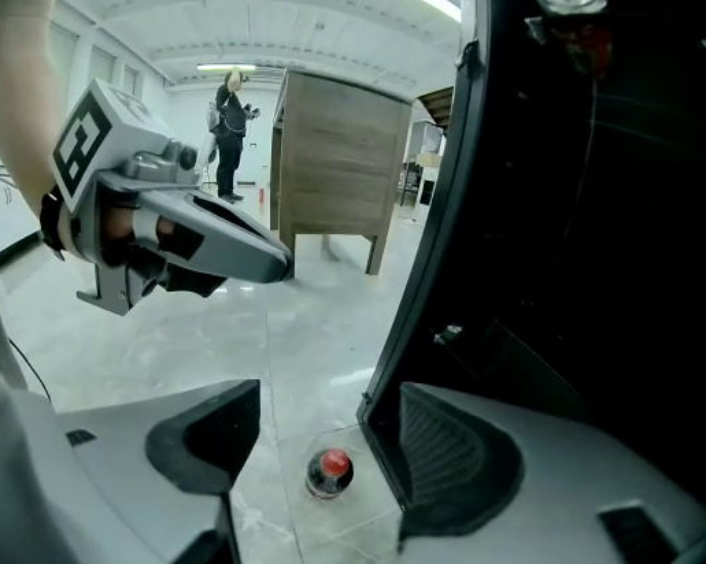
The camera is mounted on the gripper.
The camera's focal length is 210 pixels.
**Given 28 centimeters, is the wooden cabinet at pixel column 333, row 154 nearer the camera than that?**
nope

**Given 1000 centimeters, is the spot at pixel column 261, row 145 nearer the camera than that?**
yep

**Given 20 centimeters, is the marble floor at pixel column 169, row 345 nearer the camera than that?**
nope

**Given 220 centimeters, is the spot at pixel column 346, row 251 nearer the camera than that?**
yep

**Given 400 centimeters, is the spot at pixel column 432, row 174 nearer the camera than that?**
yep

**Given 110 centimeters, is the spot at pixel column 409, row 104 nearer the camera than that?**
yep

